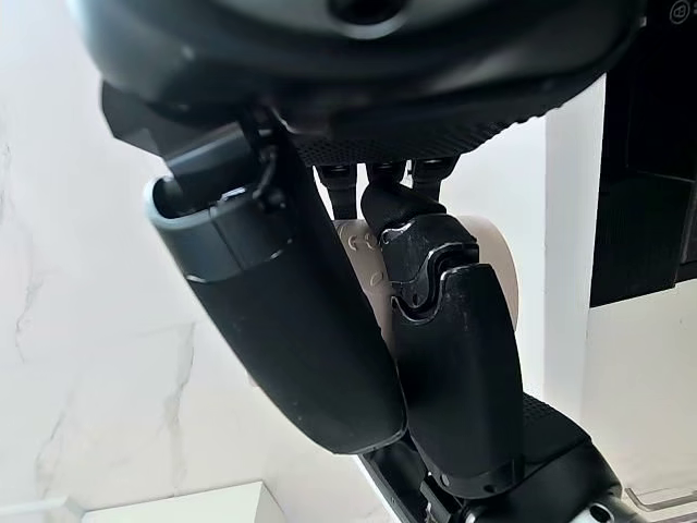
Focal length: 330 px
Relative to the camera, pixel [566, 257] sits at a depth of 0.268 meters.
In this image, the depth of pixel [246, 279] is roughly 0.060 meters.
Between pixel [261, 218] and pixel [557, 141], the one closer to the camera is pixel [261, 218].
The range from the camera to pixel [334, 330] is 0.069 meters.
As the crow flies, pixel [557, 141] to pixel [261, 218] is 0.250 meters.
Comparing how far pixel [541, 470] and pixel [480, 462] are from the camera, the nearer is pixel [480, 462].
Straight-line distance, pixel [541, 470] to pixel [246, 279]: 0.154 meters.
